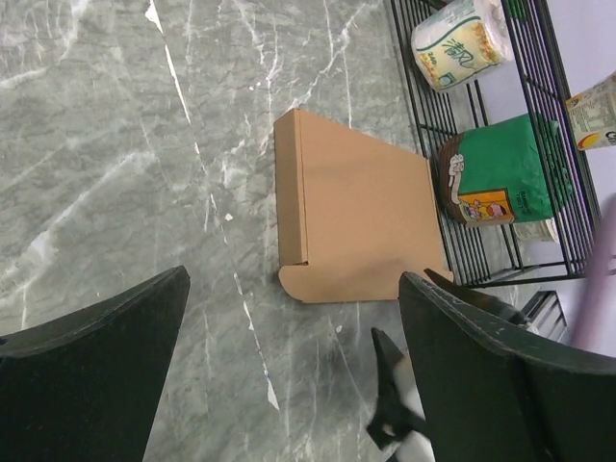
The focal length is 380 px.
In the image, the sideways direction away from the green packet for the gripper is left.
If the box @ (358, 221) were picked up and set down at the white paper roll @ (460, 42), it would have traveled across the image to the right.
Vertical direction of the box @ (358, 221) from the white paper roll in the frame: down
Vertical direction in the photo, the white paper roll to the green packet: down.
